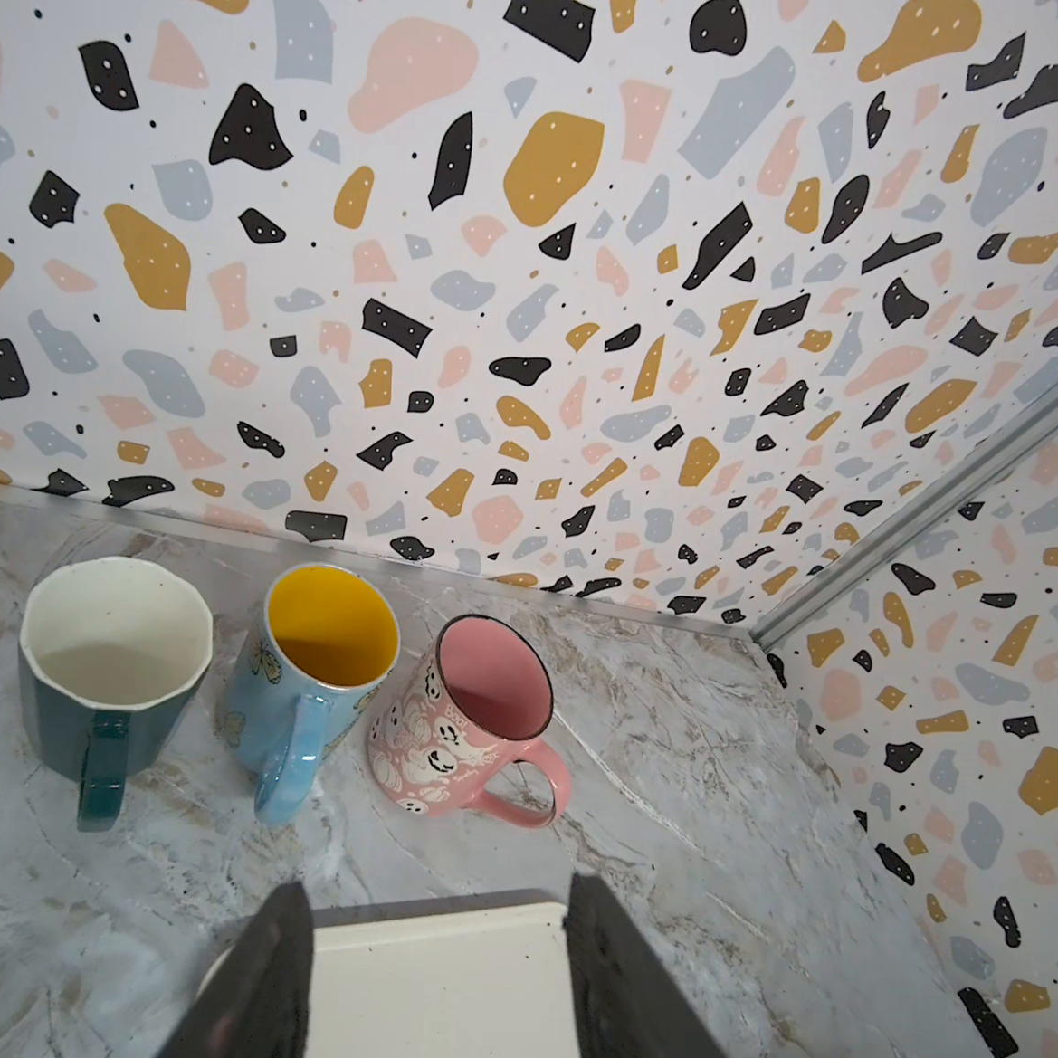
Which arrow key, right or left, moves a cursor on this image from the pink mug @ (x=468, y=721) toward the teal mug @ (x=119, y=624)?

Left

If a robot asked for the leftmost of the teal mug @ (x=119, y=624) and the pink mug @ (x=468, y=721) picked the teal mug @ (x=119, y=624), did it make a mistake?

No

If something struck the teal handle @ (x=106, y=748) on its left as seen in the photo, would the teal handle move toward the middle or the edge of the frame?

The middle

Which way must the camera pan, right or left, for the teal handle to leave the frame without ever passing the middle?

Right

